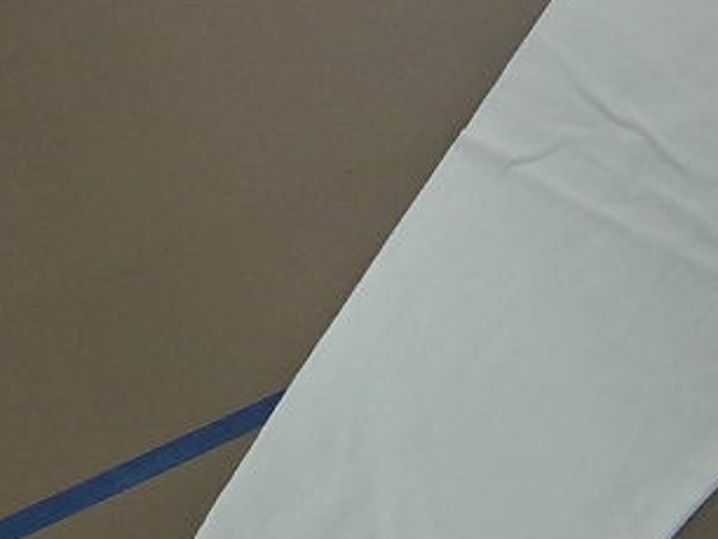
depth of pixel (271, 186)
Answer in centimeters.
46.9
Work out how far pixel (672, 24) is from pixel (163, 415). Answer in centimeters.
29.6
Where along the depth axis is pixel (163, 415), counting from the camera in centimeters?
43.5
Which is nearest the camera out of pixel (672, 24) and pixel (423, 439)?
pixel (423, 439)
camera to pixel (526, 57) distance pls
Answer in centimeters.
50.1
Pixel (191, 200) is how far from the camera in centimeters?
46.3
Not the pixel distance, the real one: how far is pixel (660, 123) from pixel (271, 186) in centimeters?
18.1
